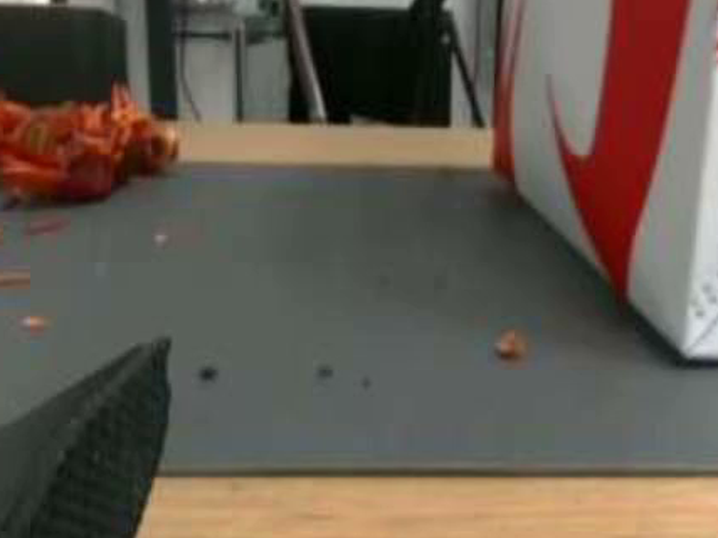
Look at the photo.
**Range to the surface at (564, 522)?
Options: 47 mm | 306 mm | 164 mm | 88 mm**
164 mm

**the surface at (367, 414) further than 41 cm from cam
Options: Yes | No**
No

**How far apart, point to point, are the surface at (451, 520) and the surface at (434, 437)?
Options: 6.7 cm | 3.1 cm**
3.1 cm

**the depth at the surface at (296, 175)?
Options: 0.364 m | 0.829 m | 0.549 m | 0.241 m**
0.549 m

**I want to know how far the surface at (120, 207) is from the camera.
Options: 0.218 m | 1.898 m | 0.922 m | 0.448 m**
0.448 m

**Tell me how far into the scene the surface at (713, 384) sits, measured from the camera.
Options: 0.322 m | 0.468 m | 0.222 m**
0.222 m

